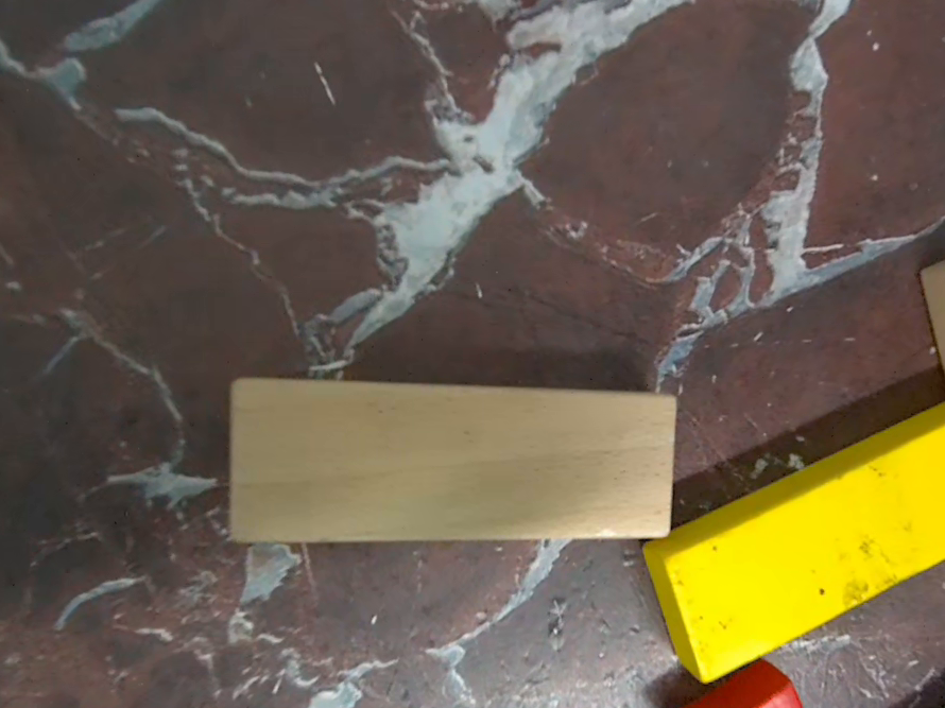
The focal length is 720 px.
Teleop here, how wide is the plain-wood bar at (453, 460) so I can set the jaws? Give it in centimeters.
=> roughly 2.9 cm
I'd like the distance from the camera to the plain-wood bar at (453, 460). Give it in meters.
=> Somewhere near 0.144 m.
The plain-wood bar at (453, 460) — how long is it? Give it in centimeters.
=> About 9.0 cm, I think.
